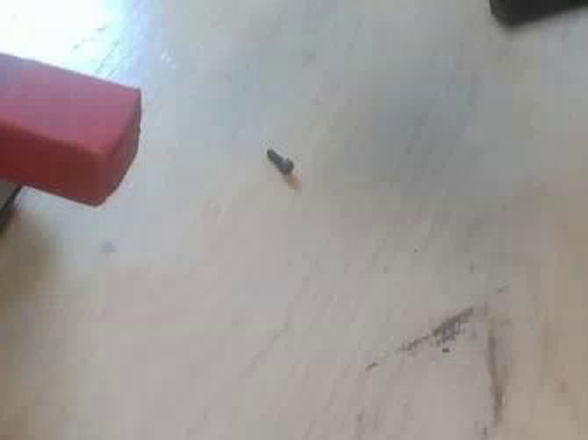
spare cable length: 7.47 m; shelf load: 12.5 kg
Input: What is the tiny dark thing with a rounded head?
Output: a small screw
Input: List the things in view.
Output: small dark screw, red block-like part, dark object at the top corner, pale scuffed surface
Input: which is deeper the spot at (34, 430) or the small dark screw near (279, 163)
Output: the small dark screw near (279, 163)
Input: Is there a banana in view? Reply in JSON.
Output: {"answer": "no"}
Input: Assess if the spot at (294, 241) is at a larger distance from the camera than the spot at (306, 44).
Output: no
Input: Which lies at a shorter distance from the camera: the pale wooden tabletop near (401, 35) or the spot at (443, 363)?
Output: the spot at (443, 363)
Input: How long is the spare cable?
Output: 7.47 m
